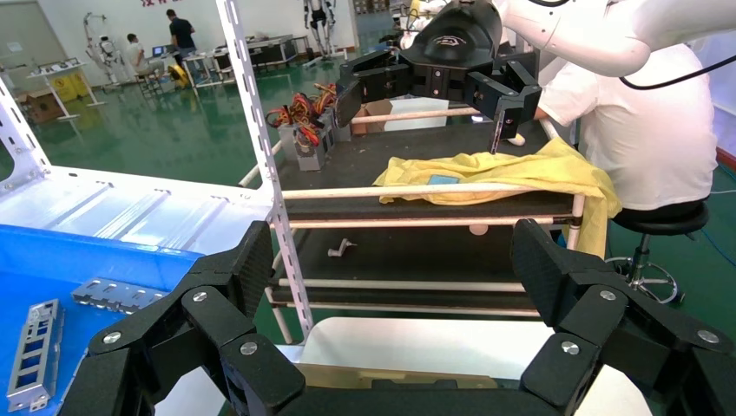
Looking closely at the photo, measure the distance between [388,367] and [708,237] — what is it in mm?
2266

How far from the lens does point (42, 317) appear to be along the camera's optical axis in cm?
42.1

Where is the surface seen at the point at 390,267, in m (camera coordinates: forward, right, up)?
(1.440, 0.080, -0.209)

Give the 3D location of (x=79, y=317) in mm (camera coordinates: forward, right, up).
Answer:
(443, -343, -125)

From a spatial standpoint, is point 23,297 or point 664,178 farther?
point 664,178

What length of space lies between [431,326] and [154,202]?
0.58 m

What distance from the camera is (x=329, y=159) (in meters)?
1.48

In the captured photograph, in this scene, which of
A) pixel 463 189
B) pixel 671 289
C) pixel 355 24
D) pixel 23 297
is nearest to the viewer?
pixel 23 297

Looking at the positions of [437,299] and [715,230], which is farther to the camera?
[715,230]

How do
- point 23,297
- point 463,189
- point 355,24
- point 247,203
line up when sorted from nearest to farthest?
point 23,297
point 247,203
point 463,189
point 355,24

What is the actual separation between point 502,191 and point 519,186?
49mm

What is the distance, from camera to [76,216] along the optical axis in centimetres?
62.5

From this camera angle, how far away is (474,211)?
1084mm

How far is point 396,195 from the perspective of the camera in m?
1.13

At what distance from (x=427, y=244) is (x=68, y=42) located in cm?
720.9

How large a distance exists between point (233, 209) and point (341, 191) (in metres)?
0.52

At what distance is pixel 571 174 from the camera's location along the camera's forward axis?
105.7cm

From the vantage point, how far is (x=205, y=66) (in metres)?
6.14

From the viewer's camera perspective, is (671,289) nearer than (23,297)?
No

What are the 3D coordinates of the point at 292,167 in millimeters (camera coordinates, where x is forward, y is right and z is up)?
(1447, -294, 172)

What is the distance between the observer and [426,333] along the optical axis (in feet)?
2.49

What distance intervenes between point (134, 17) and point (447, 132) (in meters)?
6.42

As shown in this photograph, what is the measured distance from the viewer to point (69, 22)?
18.965 feet
